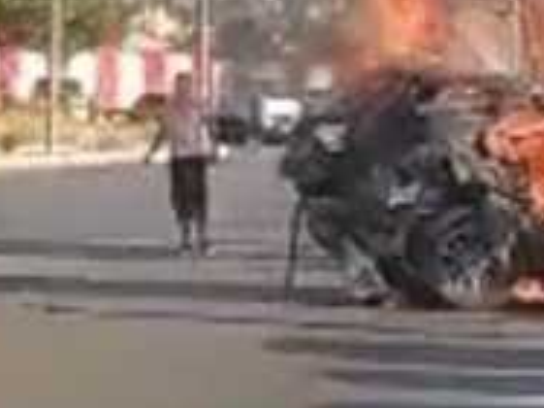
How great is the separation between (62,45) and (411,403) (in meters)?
59.8

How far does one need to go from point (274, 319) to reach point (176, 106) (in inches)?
298

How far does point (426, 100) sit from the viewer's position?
2303 cm

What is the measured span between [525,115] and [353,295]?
182cm

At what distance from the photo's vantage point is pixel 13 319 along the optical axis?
2159 cm

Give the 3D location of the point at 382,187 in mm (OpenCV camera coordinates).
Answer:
(710, -103, 22995)

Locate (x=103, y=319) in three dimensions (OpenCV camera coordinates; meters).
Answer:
(-1.03, 0.70, 21.80)

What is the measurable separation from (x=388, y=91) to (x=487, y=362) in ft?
16.9

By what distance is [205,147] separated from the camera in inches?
1144

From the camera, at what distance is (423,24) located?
34.5m

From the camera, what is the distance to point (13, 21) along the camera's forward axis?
257 feet

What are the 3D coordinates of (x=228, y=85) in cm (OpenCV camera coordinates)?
(-54, -146, 4440)

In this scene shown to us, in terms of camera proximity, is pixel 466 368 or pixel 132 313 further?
pixel 132 313

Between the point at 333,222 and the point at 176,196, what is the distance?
225 inches

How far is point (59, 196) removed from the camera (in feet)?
141

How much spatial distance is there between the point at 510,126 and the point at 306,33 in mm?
13165

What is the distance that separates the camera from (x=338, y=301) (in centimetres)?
2365

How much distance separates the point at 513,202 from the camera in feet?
73.1

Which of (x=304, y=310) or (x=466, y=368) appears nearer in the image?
(x=466, y=368)

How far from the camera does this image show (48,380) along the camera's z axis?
17340 millimetres
